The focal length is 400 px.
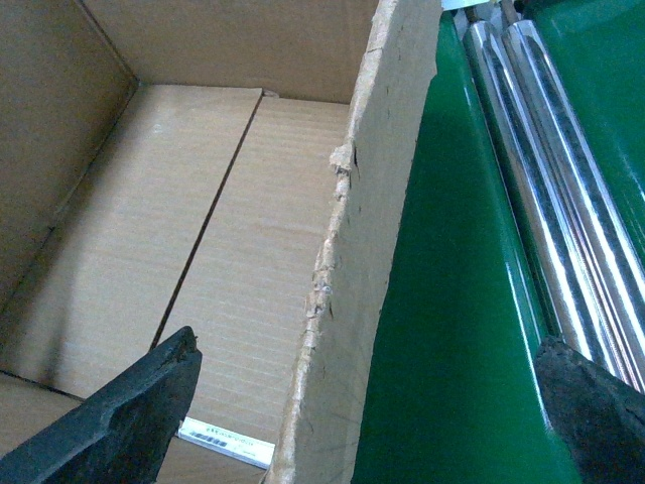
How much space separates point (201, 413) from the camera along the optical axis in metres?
0.264

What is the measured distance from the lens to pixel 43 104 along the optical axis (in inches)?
13.20

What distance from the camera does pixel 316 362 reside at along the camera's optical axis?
91mm

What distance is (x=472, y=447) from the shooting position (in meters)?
0.252

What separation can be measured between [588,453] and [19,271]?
40.0 cm

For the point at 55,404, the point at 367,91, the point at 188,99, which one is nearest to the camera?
the point at 367,91

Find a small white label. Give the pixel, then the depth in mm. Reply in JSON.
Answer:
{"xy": [227, 441], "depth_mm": 255}

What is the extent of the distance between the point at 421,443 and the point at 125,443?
226 mm

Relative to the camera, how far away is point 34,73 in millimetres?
325

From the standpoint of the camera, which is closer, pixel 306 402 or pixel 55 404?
pixel 306 402

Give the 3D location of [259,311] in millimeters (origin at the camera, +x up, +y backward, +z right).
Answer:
(-44, -294, -51)

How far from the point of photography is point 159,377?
80 mm

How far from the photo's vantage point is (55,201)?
0.356 metres

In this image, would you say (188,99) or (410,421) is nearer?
(410,421)

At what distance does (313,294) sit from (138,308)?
0.260m

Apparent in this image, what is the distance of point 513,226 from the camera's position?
1.044 ft

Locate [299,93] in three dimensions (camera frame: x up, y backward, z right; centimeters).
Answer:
(14.7, -37.8, -2.8)

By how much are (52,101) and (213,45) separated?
0.144 meters
